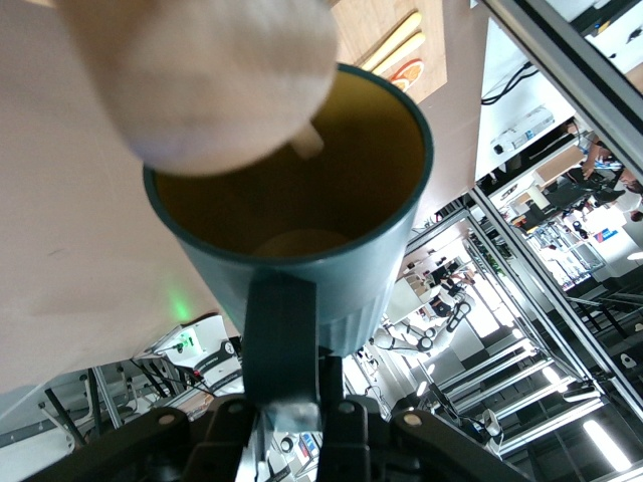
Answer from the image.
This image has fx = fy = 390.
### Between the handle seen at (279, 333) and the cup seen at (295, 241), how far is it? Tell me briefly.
10.1 cm

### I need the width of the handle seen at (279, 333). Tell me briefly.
Probably around 1.7 cm.

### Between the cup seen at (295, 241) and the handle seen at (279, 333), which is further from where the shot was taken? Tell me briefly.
The cup is further away.

